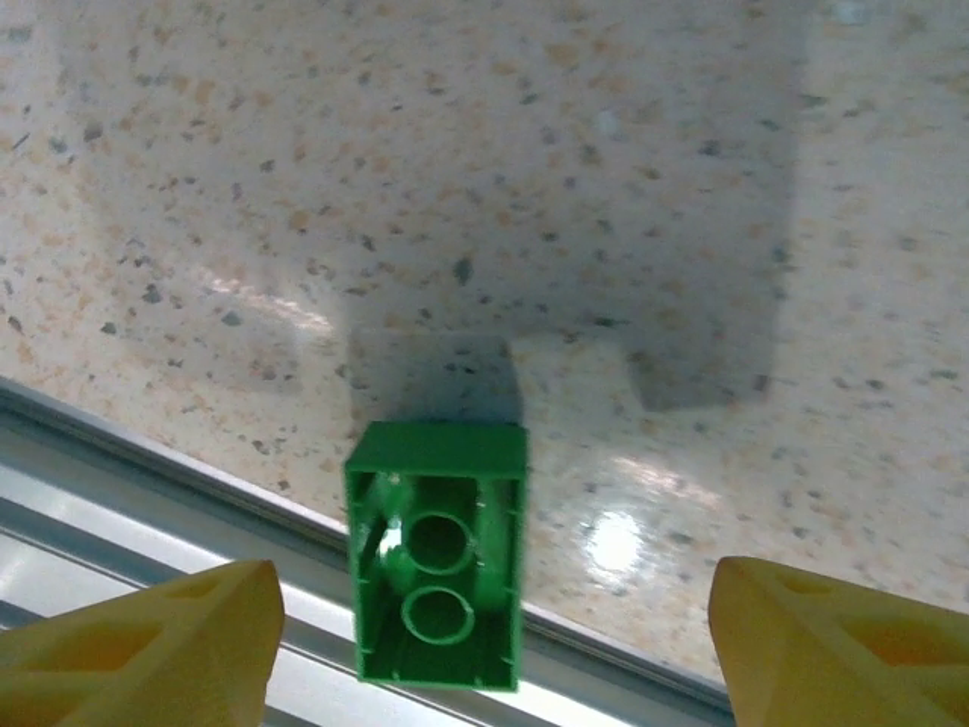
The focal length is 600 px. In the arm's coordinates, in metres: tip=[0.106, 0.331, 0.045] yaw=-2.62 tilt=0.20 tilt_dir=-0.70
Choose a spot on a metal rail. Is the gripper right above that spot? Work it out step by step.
Metal rail: pixel (150, 514)
Going straight down, the gripper lands at: (501, 529)
Offset right in the picture ~ -0.079 m
Offset up in the picture ~ -0.007 m, ignoring height (the point only appears above the landing spot because of the viewpoint)
Picture right, in the arm's axes = (cos(yaw), sin(yaw)) = (cos(-2.62), sin(-2.62)) = (-0.867, -0.498)
Picture up, in the arm's axes = (-sin(yaw), cos(yaw)) = (0.498, -0.867)
Move = offset right * picture right + offset up * picture up = -0.079 * (-0.867, -0.498) + (-0.007) * (0.498, -0.867) = (0.065, 0.045) m
Target = tip + move = (0.106, 0.331) + (0.065, 0.045) = (0.171, 0.376) m
Distance to move = sqrt(0.065**2 + 0.045**2) = 0.079 m
Lined up (within 0.02 m)? 0.079 >= 0.02, so no
